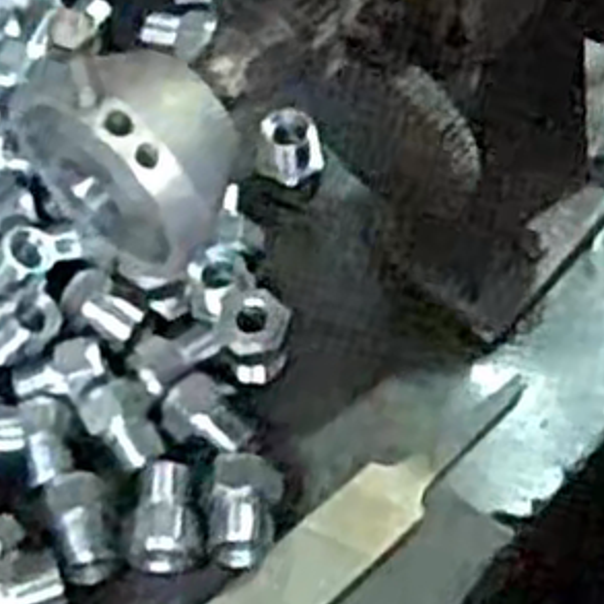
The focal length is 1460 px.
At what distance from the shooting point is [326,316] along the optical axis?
1.595 ft

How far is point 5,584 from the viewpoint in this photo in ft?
1.353

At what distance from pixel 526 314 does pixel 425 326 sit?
0.035 meters

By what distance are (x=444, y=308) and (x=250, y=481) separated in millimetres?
95

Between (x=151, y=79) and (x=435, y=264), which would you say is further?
(x=435, y=264)

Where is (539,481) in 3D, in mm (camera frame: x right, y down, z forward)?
(74, 56, 459)

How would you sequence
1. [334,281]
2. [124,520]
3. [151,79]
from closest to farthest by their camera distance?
[151,79]
[124,520]
[334,281]

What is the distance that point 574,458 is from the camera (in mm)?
464

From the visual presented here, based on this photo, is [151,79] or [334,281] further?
[334,281]

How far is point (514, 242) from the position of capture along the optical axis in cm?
49.8

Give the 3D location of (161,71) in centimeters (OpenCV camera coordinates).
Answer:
(-3.1, -5.1, 32.2)

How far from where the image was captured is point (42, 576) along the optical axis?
0.417m

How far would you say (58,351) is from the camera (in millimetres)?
470

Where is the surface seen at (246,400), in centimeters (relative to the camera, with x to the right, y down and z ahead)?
(-1.8, 3.1, 47.0)

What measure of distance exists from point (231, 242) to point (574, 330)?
0.118 metres

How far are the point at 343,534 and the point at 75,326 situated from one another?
109 millimetres

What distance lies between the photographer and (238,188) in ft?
1.620

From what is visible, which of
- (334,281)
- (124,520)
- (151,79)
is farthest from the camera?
(334,281)

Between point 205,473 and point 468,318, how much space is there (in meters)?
0.104

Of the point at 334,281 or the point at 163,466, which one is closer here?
the point at 163,466

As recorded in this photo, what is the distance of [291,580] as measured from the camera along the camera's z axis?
44.1 cm

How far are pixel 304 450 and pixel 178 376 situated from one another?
0.046 m

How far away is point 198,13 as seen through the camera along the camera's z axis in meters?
0.551
